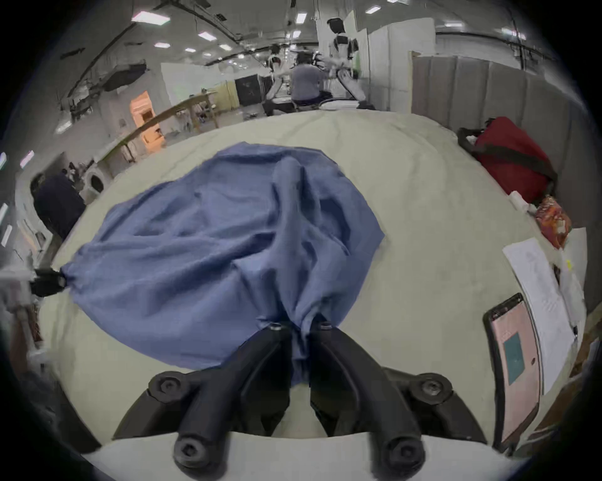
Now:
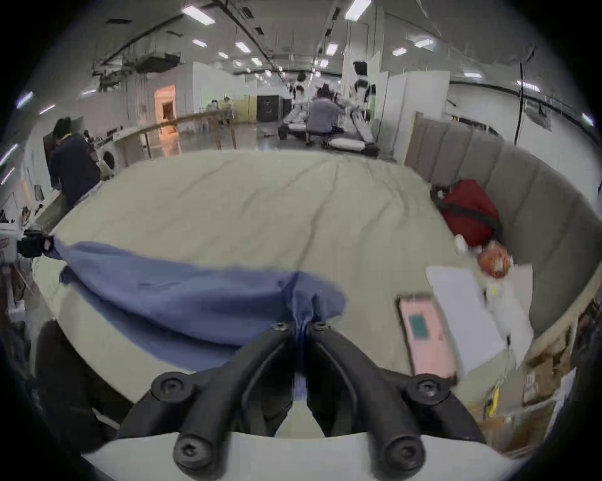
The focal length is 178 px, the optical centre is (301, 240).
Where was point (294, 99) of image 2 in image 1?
[273, 73]
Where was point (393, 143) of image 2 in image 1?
[388, 101]
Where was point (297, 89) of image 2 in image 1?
[274, 62]
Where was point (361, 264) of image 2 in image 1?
[421, 257]
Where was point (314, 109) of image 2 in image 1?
[296, 76]
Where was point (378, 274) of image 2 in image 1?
[453, 274]
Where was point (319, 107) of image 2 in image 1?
[301, 73]
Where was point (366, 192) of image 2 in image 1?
[384, 141]
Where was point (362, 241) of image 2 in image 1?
[410, 212]
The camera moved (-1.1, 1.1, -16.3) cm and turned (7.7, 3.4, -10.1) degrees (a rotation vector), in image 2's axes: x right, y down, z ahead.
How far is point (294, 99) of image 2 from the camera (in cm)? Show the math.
Same point in image 1: (273, 73)
Lens distortion: too large to triangulate
Depth by eye: about 280.6 cm
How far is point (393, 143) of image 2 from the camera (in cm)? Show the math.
Same point in image 1: (388, 101)
Lens distortion: too large to triangulate
Depth by eye: about 264.6 cm
